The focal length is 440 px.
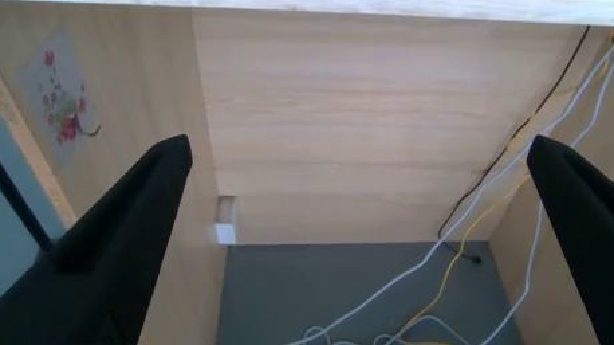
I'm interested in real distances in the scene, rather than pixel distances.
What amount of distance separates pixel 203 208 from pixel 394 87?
1.431ft

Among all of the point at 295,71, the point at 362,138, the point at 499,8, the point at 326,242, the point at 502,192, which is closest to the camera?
the point at 499,8

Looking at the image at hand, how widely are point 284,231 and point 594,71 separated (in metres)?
0.755

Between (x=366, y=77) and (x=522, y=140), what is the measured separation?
1.283ft

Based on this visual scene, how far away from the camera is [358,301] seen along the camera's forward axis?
107.6cm

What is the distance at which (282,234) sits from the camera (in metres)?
1.135

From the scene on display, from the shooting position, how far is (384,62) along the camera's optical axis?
2.548ft

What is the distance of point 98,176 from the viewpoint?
1.442 feet

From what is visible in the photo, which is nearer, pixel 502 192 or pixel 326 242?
pixel 502 192

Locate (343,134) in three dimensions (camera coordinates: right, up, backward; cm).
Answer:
(7.6, 7.4, -89.7)

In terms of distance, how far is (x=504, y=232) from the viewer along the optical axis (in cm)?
110.7

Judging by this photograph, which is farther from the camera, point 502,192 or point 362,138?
point 502,192

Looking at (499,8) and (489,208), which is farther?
(489,208)

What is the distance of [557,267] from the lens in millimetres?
922

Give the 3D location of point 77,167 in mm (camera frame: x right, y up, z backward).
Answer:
(-208, 4, -411)

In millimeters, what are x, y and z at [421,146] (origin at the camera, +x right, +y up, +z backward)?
(245, 52, -933)

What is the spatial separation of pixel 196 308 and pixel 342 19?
570 mm

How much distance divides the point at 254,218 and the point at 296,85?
0.401m

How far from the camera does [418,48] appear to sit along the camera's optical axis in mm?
760

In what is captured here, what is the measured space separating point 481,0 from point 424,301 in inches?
38.20

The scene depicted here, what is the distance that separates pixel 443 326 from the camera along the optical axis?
3.445 ft

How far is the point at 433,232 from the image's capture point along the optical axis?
1173 millimetres

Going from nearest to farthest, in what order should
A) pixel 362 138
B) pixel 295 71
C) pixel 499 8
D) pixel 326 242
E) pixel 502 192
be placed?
pixel 499 8 < pixel 295 71 < pixel 362 138 < pixel 502 192 < pixel 326 242
